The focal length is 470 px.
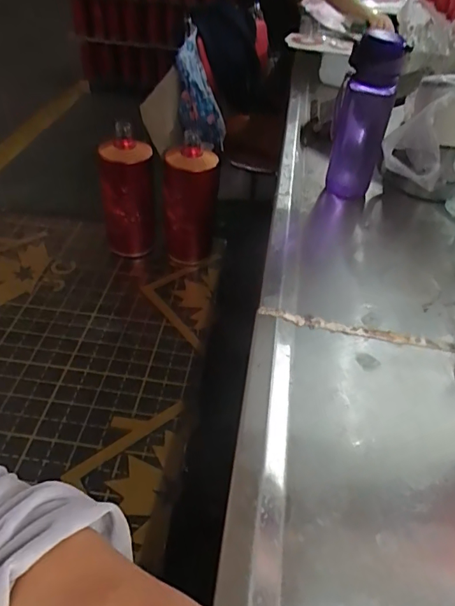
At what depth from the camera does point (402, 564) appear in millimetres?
355

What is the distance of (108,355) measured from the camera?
0.638 m

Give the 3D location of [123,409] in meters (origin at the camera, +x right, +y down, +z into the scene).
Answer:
(-0.127, 0.130, 0.576)

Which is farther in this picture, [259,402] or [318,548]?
[259,402]

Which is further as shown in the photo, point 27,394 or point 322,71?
point 322,71

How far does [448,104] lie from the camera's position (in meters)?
0.652

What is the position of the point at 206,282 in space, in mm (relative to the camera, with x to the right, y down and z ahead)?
(-34, -32, 753)

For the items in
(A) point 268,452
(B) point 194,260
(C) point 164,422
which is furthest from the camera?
(B) point 194,260

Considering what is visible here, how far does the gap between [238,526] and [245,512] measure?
1.2cm

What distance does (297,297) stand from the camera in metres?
0.574

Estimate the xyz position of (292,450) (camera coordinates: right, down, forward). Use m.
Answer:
(0.056, 0.128, 0.408)

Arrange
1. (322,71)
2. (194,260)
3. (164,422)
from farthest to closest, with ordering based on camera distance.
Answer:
1. (322,71)
2. (194,260)
3. (164,422)

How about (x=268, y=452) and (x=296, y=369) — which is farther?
(x=296, y=369)

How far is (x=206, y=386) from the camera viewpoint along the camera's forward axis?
61.7 cm

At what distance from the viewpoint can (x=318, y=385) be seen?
47.0 centimetres

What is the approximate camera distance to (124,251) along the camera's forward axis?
0.801 metres

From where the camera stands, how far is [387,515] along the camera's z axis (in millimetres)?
381

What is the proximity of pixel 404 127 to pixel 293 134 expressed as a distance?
10.60 inches

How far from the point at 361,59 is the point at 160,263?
1.406ft

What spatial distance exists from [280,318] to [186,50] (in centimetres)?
112.8

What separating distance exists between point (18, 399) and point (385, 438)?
426 mm

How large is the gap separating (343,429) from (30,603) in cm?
29.2

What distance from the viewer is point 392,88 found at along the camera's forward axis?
26.76 inches
